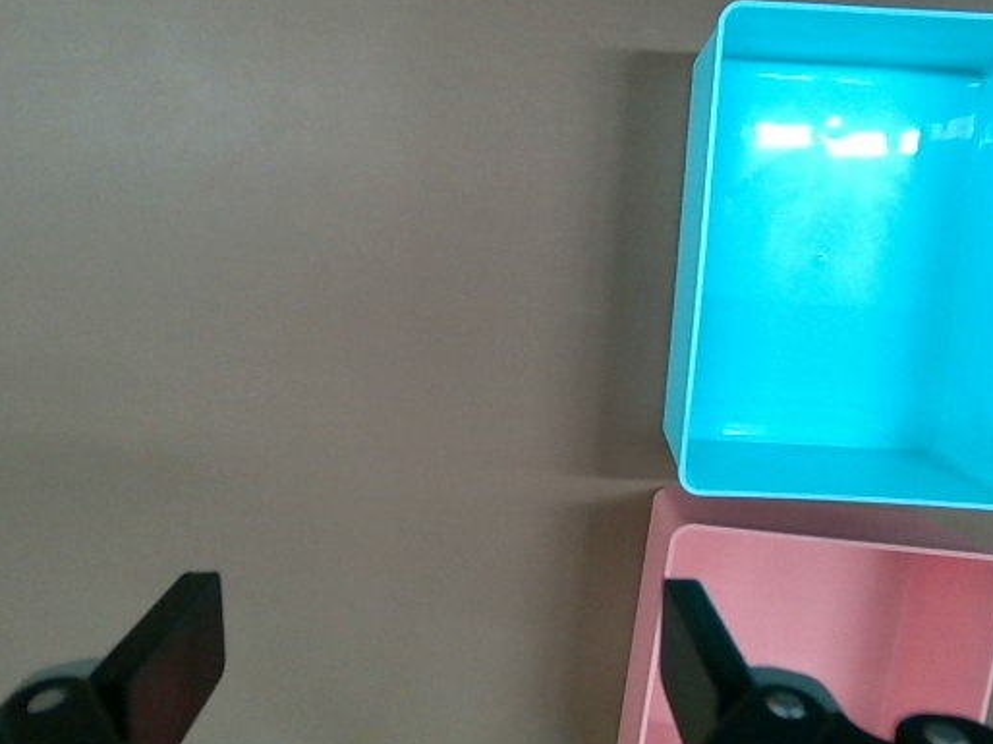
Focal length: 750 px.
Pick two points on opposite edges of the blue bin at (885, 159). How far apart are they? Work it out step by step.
Real size ≈ 31.9 cm
Opposite edges: (860, 501), (901, 10)
Size in the image = sqrt((901 - 860)^2 + (501 - 10)^2) = 493 px
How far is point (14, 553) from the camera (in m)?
0.626
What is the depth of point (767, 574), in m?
0.610
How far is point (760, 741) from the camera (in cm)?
9.7
